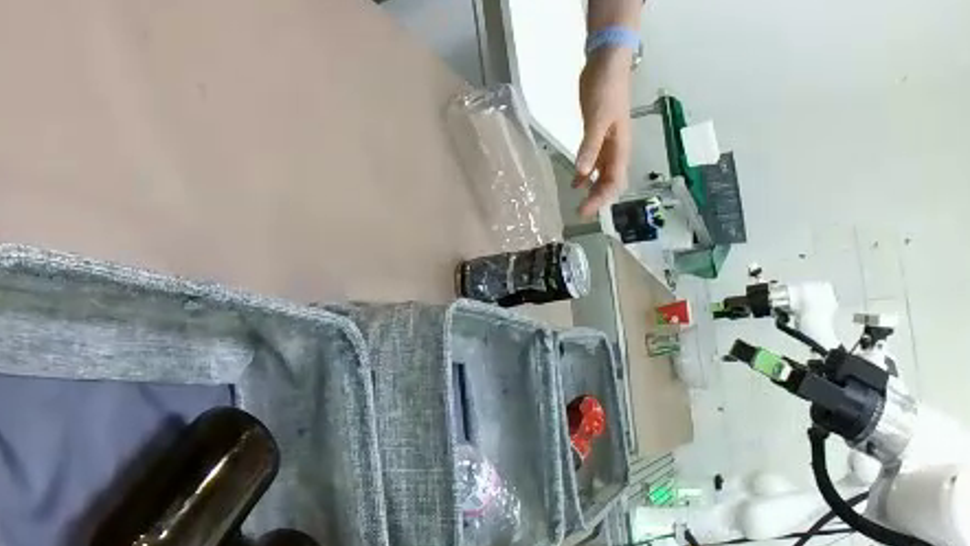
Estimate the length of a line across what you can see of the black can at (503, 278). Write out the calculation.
Real size: about 13.5 cm
Edge pixels: (456, 285), (587, 267)
Size in the image = sqrt((587 - 456)^2 + (285 - 267)^2) = 132 px
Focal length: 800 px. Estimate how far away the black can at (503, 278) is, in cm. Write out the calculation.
Depth = focal length * real size / size in the image = 800 * 13.5 / 132 = 81.8 cm
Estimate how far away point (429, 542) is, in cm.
50.9
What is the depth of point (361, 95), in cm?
66.9
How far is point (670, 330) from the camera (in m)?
2.601
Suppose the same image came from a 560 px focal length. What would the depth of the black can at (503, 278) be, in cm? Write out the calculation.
Depth = focal length * real size / size in the image = 560 * 13.5 / 132 = 57.3 cm
